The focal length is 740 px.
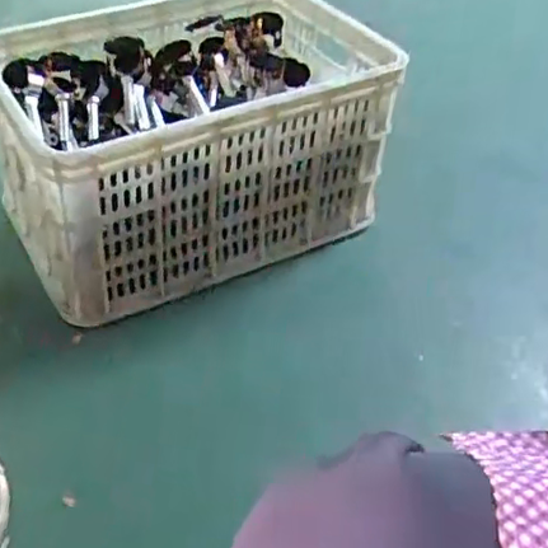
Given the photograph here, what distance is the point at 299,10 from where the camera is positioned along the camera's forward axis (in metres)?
1.285

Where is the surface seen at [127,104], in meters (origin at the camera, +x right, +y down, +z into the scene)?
(-0.236, -0.275, 1.153)

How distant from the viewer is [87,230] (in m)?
0.925

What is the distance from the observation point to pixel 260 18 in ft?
4.194

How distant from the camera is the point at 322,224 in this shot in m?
1.194

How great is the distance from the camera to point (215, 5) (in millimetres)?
1229

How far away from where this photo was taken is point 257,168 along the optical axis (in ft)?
3.417

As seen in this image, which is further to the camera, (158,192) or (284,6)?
(284,6)

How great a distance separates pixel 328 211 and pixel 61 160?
492 mm

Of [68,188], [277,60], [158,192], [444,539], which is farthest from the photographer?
[277,60]

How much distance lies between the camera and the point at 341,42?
1.246 metres

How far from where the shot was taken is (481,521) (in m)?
0.313

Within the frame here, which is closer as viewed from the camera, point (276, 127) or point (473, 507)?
point (473, 507)

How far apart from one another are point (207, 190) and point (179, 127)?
0.454 ft

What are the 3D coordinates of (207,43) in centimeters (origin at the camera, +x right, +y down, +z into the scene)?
(-11.3, -39.6, 123.1)

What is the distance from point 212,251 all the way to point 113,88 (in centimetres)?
31.8

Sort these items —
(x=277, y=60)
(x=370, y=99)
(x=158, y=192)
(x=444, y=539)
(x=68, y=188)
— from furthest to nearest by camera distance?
(x=277, y=60), (x=370, y=99), (x=158, y=192), (x=68, y=188), (x=444, y=539)

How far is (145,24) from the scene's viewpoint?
1.149 meters

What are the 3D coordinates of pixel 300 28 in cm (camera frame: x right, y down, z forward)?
(4.6, -43.6, 128.9)

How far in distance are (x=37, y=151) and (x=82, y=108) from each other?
1.002 feet

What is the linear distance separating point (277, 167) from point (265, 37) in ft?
1.188

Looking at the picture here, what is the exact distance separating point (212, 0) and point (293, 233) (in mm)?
430

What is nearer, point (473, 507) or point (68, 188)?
point (473, 507)
